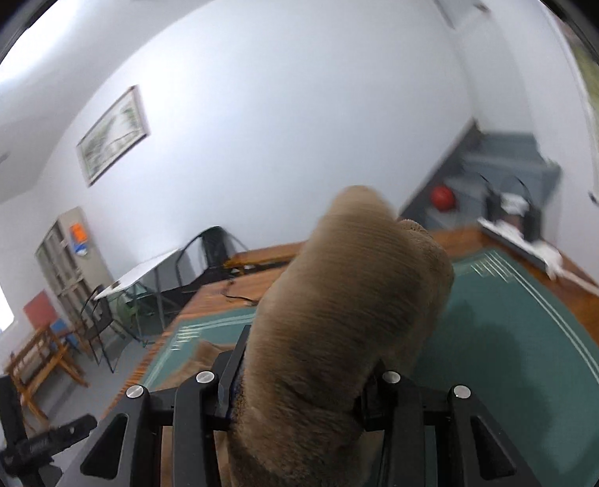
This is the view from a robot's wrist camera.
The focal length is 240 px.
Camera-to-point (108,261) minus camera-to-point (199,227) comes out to 34 cm.
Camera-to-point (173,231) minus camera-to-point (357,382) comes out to 211 cm.
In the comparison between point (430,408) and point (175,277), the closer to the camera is point (430,408).
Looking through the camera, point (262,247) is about 210 cm away.
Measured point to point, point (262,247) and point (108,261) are 221 cm apart.
